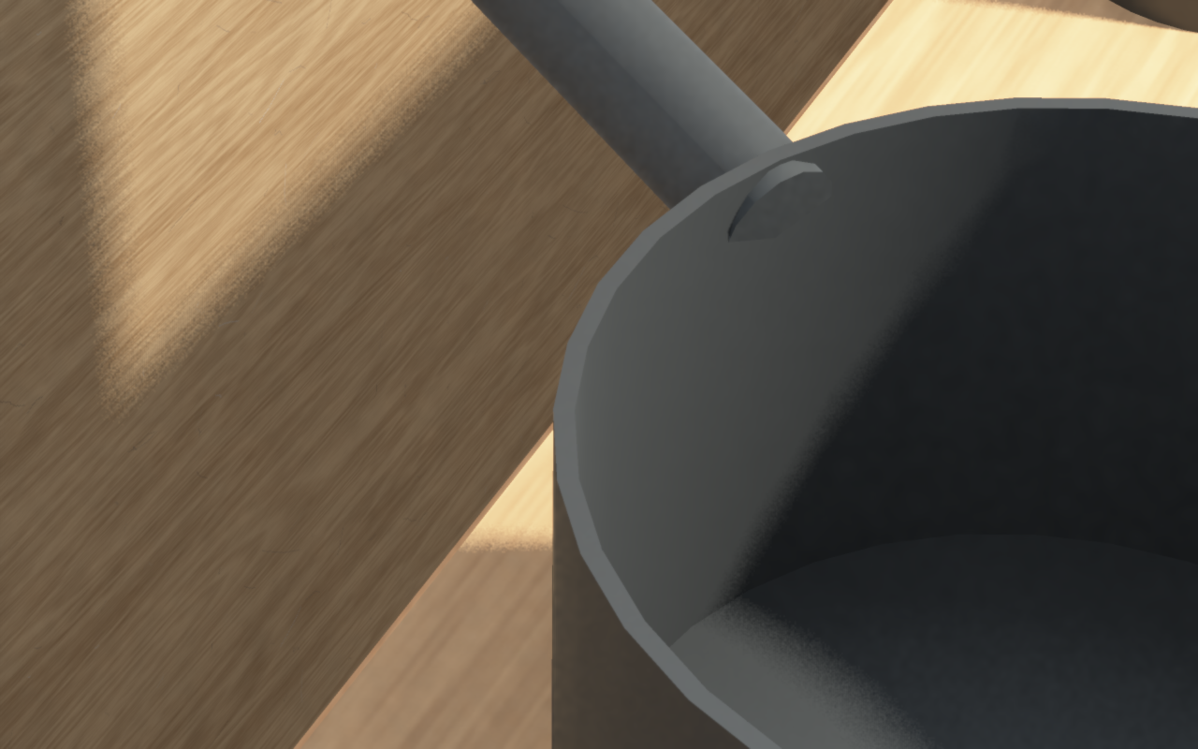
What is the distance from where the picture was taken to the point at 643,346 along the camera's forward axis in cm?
45.6

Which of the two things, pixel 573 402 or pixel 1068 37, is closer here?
pixel 573 402

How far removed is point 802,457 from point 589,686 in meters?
0.113

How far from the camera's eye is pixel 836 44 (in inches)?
62.04

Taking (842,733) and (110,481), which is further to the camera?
(110,481)

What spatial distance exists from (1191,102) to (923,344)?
0.172 metres

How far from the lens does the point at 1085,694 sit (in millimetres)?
506

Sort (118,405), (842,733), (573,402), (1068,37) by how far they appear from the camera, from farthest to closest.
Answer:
(118,405) > (1068,37) > (842,733) > (573,402)

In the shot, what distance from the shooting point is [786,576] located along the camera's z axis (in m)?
0.525

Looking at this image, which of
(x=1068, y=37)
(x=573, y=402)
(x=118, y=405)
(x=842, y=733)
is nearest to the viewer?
(x=573, y=402)

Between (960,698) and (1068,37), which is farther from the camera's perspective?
(1068,37)

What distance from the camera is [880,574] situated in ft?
1.726

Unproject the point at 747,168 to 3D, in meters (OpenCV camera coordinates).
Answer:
(0.023, -0.032, 0.463)

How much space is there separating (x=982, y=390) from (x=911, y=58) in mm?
162

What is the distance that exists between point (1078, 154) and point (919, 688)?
9.4 cm

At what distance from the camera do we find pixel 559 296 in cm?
131.1

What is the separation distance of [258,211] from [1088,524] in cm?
52.9

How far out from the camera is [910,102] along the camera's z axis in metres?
0.647

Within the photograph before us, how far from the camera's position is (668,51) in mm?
479

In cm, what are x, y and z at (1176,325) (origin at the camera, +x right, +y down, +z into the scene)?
(9.7, -0.8, 50.3)

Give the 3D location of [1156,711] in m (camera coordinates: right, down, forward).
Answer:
(0.094, 0.057, 0.503)

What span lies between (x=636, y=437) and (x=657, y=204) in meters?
0.931

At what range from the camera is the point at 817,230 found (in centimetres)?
47.9
